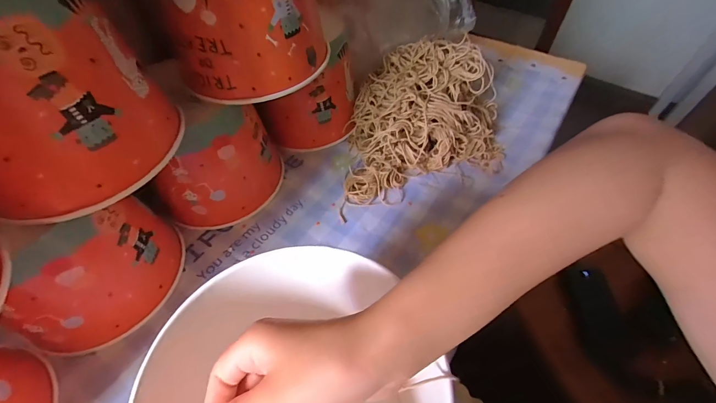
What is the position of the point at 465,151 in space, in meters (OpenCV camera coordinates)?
(0.141, -0.066, 0.442)

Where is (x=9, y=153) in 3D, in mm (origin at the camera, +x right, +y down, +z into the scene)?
(-212, -29, 205)

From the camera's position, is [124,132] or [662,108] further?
[662,108]

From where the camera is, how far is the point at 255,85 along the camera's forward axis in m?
0.315

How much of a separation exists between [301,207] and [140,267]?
0.579 feet

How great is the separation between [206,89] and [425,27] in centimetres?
40.4

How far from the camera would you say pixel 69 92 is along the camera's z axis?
20.7cm

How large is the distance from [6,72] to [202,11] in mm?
135

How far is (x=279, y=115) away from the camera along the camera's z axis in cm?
44.1

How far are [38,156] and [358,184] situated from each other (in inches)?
11.36

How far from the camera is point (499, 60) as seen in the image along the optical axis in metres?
0.593

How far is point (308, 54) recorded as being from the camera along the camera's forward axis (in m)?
0.325

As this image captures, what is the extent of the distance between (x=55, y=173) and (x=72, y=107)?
0.153 ft

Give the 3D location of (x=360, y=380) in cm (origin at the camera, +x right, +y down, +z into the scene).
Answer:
(0.1, 7.3, 13.8)

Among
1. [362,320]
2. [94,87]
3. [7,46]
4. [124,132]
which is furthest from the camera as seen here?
[124,132]

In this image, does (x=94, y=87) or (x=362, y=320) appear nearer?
(x=362, y=320)

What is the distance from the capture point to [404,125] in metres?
0.404

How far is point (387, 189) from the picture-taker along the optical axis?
0.421 meters

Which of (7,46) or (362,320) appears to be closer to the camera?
(362,320)

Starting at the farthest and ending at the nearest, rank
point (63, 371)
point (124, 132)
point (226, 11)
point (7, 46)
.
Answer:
point (63, 371)
point (226, 11)
point (124, 132)
point (7, 46)

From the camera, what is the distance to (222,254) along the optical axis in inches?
14.79

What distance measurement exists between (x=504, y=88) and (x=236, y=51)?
1.446 feet

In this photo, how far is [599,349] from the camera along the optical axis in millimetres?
552
